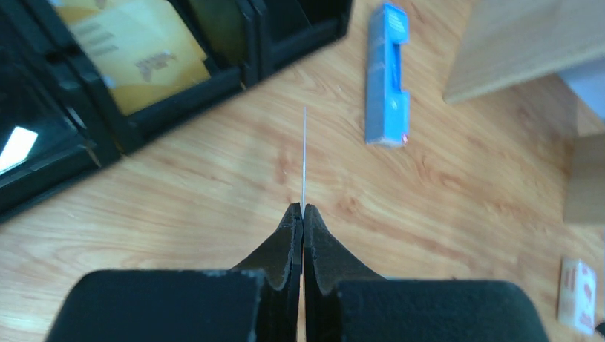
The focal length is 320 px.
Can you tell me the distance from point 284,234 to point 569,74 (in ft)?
2.704

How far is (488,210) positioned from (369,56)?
29.5cm

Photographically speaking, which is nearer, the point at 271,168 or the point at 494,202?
the point at 271,168

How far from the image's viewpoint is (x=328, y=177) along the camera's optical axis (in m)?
0.337

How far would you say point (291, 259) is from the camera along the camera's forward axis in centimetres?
8.4

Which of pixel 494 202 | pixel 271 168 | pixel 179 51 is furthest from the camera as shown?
pixel 494 202

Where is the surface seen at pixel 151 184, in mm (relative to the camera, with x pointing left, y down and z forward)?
(119, 11, 252)

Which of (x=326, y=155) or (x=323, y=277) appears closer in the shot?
(x=323, y=277)

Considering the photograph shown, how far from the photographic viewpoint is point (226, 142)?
11.30 inches

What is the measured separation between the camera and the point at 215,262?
0.888 feet

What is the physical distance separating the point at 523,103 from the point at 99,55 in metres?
0.641

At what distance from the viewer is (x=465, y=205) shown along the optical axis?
1.477 ft

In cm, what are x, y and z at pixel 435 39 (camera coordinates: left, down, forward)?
(-19.1, -18.9, 45.7)

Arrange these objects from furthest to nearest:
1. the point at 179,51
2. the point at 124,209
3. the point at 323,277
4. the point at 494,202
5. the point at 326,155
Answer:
the point at 494,202 > the point at 326,155 > the point at 179,51 > the point at 124,209 > the point at 323,277

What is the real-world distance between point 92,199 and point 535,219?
2.101 feet

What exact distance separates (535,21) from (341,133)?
11.05 inches

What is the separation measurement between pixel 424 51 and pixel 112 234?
42.9cm

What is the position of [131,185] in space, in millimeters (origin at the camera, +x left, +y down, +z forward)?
(131, 11, 246)

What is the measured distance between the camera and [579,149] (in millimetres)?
642

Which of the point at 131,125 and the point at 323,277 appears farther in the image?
the point at 131,125

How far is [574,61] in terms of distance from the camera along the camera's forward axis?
32.2 centimetres

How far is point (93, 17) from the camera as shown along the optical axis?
0.238m

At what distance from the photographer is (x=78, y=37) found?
23.2 centimetres
